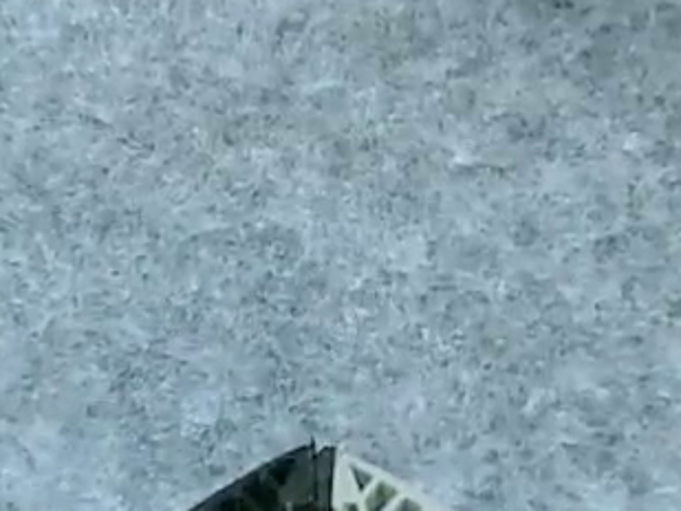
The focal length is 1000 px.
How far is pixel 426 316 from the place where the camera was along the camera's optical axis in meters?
0.13

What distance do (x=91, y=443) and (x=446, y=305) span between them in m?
0.05

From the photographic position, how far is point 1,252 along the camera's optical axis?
13.3 centimetres

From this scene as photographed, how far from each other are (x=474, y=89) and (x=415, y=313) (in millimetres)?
30

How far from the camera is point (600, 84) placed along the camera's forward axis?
127 mm

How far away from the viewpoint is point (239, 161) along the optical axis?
0.13 m

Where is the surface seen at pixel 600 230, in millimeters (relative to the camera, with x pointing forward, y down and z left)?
(126, -3, -33)

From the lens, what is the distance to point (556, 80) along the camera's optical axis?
128mm

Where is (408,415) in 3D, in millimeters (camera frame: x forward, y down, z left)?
(126, 20, -9)

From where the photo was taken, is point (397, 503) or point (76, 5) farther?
point (76, 5)

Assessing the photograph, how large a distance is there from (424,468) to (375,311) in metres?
0.02

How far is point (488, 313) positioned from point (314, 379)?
2.4 centimetres

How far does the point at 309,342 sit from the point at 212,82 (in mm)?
36

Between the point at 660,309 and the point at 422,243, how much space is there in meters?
0.03

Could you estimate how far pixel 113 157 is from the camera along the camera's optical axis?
132 millimetres

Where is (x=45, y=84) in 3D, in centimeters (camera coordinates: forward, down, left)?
(13.4, -2.2, 3.9)

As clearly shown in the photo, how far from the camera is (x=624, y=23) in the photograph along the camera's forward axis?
0.419 ft

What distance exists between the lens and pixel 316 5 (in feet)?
0.43

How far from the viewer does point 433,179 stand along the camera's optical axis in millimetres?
128

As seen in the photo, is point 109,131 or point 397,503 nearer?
point 397,503
